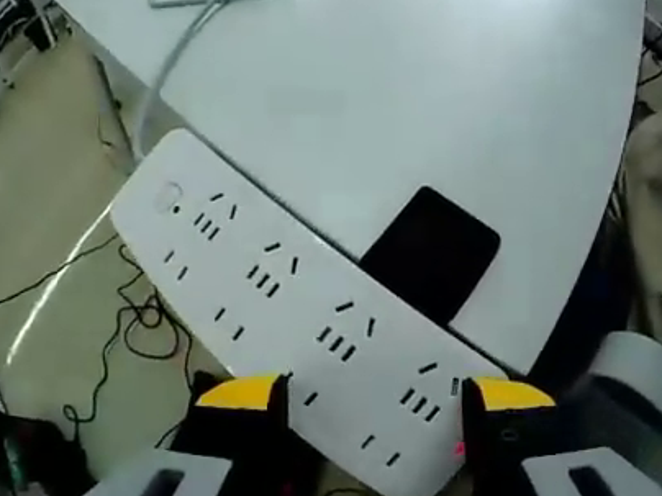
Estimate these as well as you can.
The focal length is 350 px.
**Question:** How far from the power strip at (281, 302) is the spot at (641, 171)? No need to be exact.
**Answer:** 41 centimeters

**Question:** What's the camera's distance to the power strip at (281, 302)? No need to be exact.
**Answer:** 14 centimeters

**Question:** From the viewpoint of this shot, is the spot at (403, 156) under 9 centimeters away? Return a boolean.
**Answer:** False

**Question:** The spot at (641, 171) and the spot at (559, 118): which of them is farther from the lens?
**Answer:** The spot at (641, 171)

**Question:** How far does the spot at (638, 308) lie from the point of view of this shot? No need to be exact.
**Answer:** 24 centimeters

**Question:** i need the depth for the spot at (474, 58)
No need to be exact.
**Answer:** 20 centimeters

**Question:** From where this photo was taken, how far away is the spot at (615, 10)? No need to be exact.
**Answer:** 23 centimeters

